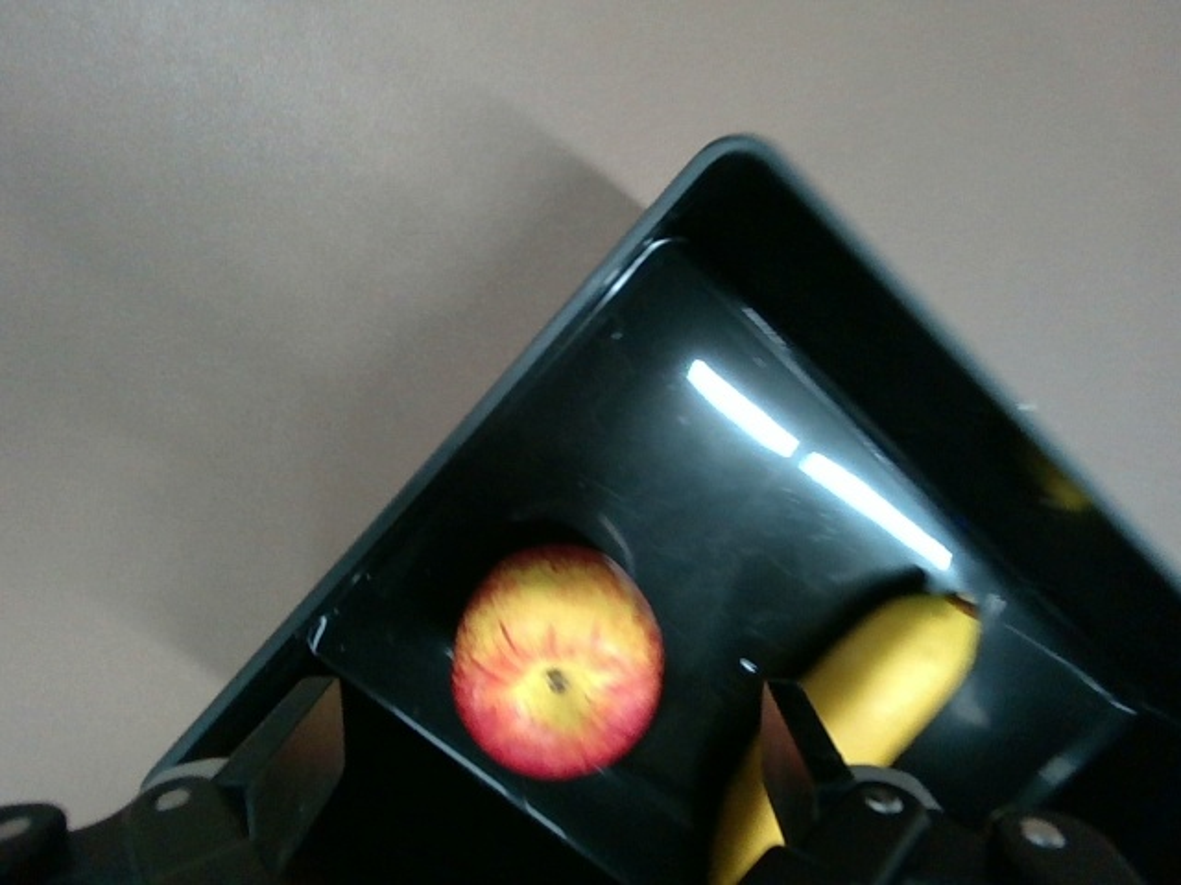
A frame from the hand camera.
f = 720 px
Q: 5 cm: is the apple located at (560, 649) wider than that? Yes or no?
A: yes
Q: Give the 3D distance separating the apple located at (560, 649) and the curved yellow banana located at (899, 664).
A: 0.134 m
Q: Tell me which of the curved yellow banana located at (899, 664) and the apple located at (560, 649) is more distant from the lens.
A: the curved yellow banana
